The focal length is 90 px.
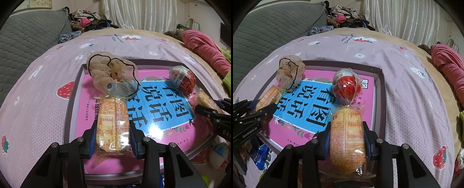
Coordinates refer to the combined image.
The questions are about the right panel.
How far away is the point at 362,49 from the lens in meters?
0.315

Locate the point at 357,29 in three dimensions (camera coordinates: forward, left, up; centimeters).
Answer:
(90.6, -12.8, 96.5)

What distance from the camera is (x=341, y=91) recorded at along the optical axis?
0.438 ft

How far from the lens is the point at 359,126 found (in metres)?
0.098

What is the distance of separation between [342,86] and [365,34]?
0.850 metres

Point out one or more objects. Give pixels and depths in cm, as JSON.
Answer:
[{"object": "red wrapped snack", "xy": [346, 88], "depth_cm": 13.1}]

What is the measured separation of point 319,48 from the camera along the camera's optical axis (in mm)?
324

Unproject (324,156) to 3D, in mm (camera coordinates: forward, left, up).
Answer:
(62, 20, -46)

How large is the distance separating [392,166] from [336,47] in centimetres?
39.7

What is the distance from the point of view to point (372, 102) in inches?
6.44

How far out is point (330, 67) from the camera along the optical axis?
0.220m

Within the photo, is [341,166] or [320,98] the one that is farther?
[320,98]

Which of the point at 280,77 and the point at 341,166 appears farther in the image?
the point at 280,77

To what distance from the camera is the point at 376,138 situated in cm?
8.0

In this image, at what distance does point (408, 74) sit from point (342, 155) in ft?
0.948

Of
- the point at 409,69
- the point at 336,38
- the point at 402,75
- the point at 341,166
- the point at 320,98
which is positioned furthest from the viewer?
the point at 336,38

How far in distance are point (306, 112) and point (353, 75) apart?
10.6 centimetres

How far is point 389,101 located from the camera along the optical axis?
166mm
